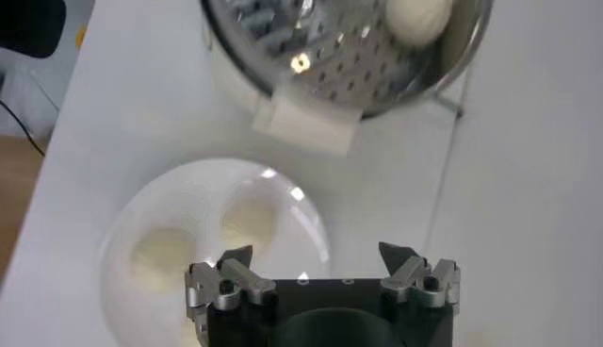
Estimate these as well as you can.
With the spot at pixel x=455, y=61 set to zero depth, the spot at pixel x=144, y=251 sits at 0.092 meters.
The spot at pixel x=177, y=295 sits 0.427 meters from the camera.
Seen from the camera, the spot at pixel x=359, y=85 lies at a depth of 0.349 meters.
The camera sees the spot at pixel x=122, y=237 at a depth of 0.394 meters.
The spot at pixel x=148, y=28 has a depth from the camera of 0.412 meters.
The picture puts the spot at pixel x=518, y=201 at a depth of 0.435 meters.
